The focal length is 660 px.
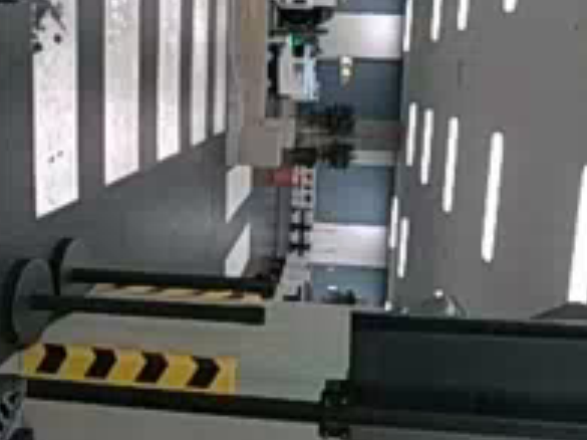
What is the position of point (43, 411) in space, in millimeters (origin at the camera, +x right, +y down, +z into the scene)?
(-926, 706, 2409)

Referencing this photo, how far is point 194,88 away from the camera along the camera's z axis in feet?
16.20

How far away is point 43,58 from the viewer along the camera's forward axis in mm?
2380

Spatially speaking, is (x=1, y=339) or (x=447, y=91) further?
(x=447, y=91)

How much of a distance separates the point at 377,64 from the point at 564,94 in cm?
720.4

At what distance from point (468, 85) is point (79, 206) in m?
6.03

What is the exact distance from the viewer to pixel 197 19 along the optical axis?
4850 mm

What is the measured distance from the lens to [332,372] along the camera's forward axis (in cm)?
240.7

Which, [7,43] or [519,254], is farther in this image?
[519,254]

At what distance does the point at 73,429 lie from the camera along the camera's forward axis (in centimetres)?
240.9

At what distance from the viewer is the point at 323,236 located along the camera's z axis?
477.52 inches

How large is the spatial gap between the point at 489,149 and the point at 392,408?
5.57m

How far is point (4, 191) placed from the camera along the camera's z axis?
2169mm

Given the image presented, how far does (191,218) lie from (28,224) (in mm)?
2829

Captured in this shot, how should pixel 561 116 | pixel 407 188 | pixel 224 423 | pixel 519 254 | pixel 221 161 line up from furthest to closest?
pixel 407 188 > pixel 221 161 > pixel 519 254 > pixel 561 116 > pixel 224 423

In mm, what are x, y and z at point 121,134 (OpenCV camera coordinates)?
(-895, -447, 3343)

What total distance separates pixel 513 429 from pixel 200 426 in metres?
1.24

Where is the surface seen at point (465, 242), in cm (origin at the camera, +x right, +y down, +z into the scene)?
(195.0, 25.1, 761.1)

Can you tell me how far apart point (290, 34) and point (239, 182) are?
279.3cm

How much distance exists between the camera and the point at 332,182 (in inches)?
470.44

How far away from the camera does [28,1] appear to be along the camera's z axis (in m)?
2.22

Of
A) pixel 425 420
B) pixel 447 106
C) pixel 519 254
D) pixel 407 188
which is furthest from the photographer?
pixel 407 188

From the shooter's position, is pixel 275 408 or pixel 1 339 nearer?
pixel 275 408
